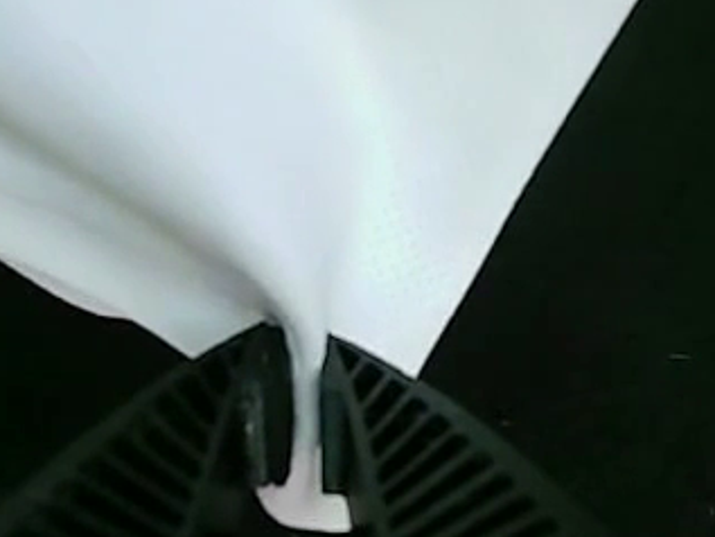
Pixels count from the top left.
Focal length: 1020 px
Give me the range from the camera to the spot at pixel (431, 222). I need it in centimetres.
about 14.3 cm
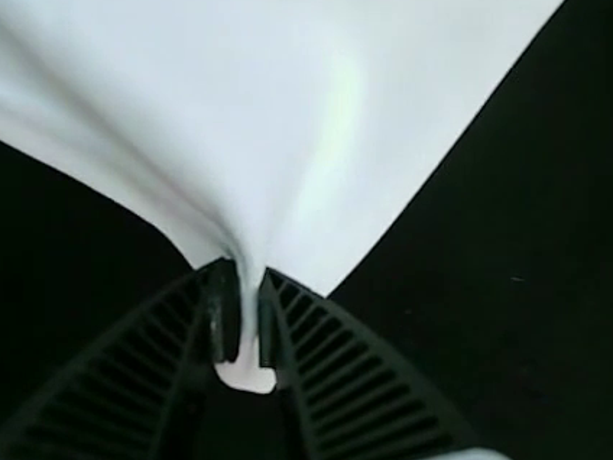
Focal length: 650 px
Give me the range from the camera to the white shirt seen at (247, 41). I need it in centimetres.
about 13.3 cm
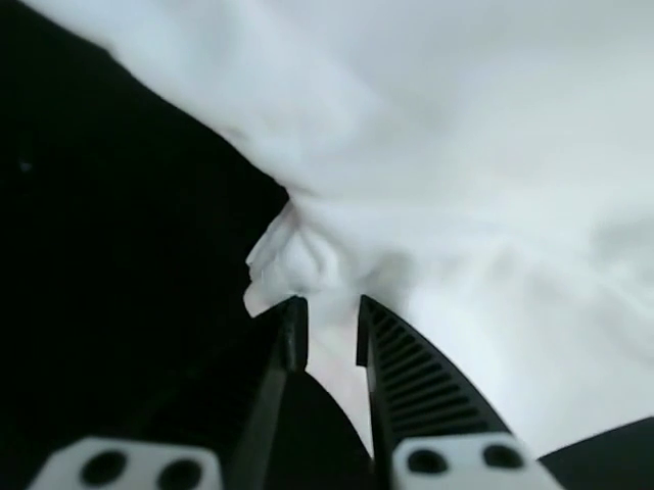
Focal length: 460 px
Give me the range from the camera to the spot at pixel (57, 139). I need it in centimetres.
about 13.0 cm
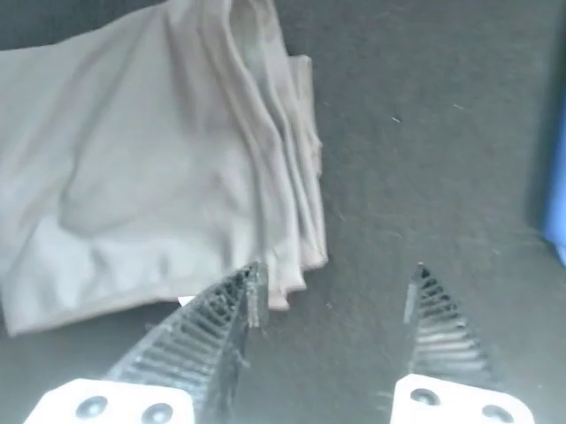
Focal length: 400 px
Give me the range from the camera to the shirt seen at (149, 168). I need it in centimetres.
about 23.1 cm
